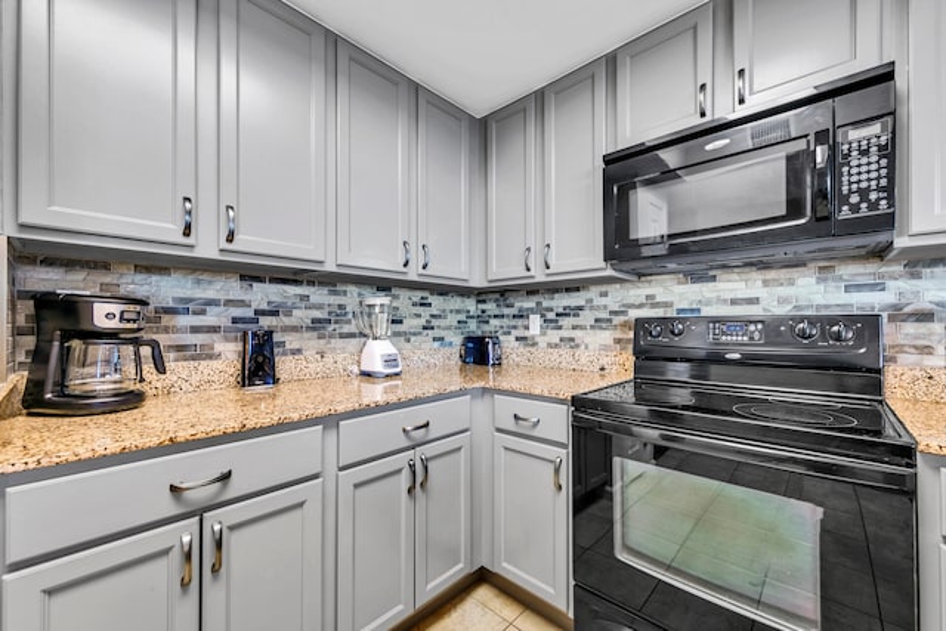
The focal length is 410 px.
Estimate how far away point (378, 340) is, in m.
1.95
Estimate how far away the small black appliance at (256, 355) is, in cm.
161.1
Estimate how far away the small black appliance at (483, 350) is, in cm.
242.6
